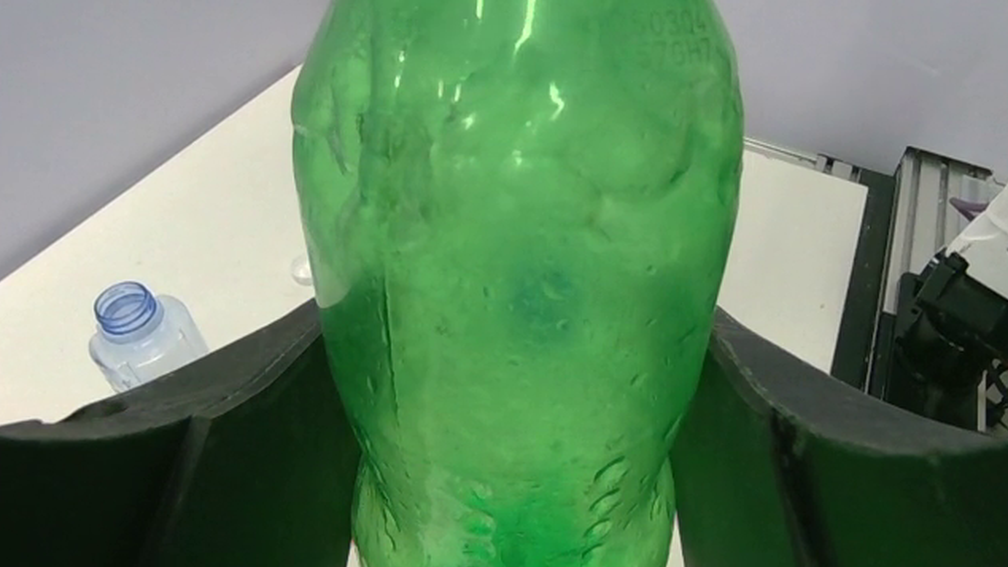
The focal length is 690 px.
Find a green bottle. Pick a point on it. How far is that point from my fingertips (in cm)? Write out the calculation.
Where the fingertips would meet: pixel (520, 283), depth ≈ 14.9 cm
Green bottle: pixel (517, 102), depth ≈ 7.3 cm
Ahead = object depth - fingertip depth = 7.3 - 14.9 = -7.6 cm
Right of the fingertips ≈ 0.2 cm
Down from the fingertips ≈ -2.8 cm
Total distance = √(ahead² + right² + down²) = √((-7.6)² + 0.2² + (-2.8)²) = 8.1 cm
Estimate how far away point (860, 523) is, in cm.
5.3
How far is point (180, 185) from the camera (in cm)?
71.8
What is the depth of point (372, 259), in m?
0.08
